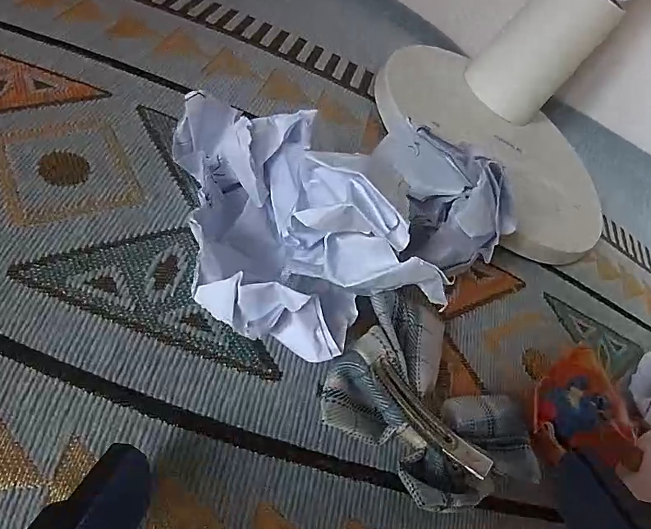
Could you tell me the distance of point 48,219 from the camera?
0.140 meters

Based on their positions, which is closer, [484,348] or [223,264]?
[223,264]

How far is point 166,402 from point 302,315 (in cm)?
4.4

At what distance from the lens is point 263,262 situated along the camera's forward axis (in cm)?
13.3

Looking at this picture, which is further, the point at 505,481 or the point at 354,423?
the point at 505,481

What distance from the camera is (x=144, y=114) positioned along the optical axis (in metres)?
0.181

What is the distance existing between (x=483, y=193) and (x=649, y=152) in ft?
0.959

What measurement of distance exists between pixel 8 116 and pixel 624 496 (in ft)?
0.700

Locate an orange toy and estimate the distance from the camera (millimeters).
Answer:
[578,406], 166 millimeters

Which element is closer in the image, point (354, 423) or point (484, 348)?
point (354, 423)

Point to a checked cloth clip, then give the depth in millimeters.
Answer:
[414, 414], 140 millimeters

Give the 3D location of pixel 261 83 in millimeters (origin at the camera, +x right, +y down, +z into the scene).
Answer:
(-30, -84, 222)

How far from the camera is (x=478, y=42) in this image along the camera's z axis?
0.322 m

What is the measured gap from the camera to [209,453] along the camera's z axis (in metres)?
0.124

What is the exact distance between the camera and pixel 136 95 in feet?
0.607

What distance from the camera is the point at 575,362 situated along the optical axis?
18.4 centimetres

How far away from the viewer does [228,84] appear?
0.695ft

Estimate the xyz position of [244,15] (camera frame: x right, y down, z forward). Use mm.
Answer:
(-45, -137, 251)
